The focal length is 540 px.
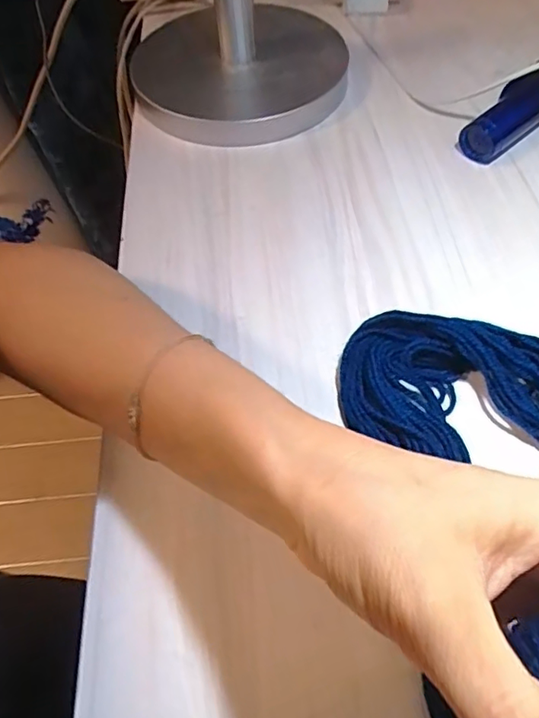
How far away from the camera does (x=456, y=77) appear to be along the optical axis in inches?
17.38

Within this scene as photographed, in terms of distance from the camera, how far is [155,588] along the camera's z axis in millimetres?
241

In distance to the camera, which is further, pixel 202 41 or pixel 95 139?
pixel 95 139

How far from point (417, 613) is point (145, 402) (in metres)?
0.120

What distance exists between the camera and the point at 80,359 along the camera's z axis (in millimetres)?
236

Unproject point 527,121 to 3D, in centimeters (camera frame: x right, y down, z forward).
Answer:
(18.4, -17.0, 36.5)

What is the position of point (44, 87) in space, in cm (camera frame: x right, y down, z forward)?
(-28.3, -34.2, 64.3)

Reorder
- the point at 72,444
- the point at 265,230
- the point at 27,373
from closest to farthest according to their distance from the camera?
the point at 27,373, the point at 265,230, the point at 72,444

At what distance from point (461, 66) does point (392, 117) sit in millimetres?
114

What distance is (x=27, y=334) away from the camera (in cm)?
24.9

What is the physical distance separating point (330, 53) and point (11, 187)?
0.635 meters

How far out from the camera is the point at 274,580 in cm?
24.1

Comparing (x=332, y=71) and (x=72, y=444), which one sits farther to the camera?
(x=72, y=444)

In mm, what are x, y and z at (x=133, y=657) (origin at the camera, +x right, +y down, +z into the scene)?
(-54, 117, 229)

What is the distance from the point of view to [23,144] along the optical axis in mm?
760

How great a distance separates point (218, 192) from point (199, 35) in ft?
0.556

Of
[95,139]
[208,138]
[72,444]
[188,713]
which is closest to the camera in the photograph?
[188,713]

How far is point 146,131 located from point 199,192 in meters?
0.079

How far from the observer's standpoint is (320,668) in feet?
0.737

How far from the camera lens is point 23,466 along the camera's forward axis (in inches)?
44.68

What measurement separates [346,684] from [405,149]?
32.6 cm

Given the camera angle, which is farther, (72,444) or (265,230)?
(72,444)

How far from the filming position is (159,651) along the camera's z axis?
228mm
